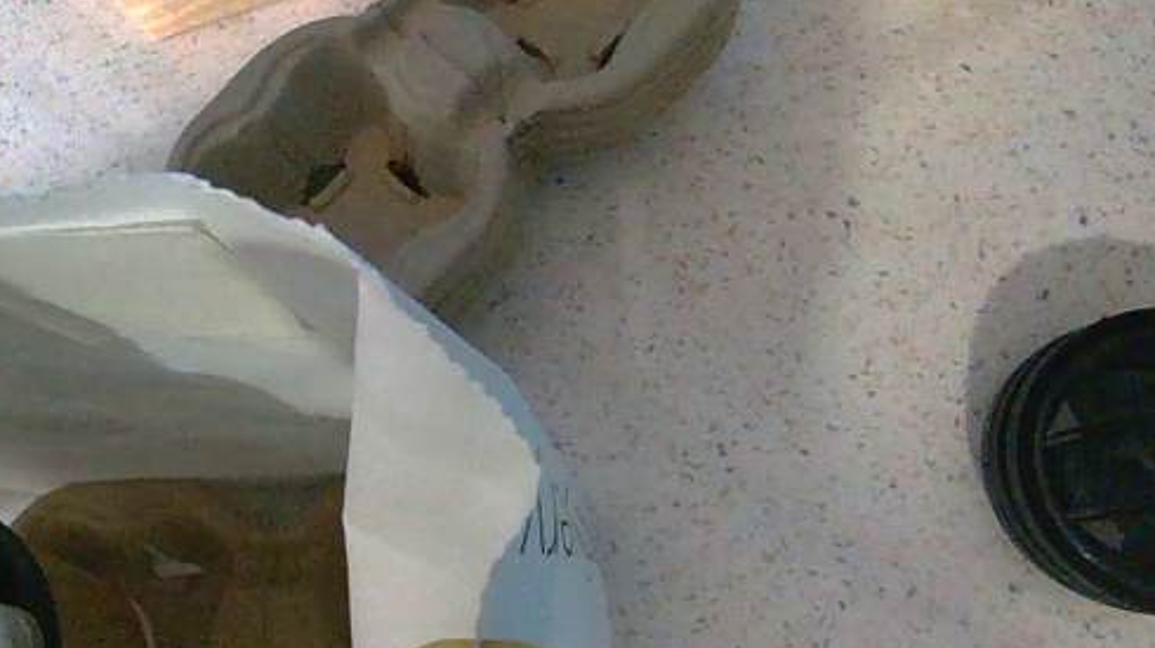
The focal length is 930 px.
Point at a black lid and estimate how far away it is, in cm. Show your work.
Position in the image: (1101, 441)
Opposite edges: (1100, 321), (1100, 599)
Size in the image = 599 - 321 = 278 px
True size ~ 8.2 cm
Depth = focal length * true size / size in the image = 930 * 8.2 / 278 = 27.4 cm
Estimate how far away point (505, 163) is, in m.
0.287
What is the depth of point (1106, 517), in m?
0.278
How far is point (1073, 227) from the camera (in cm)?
32.6
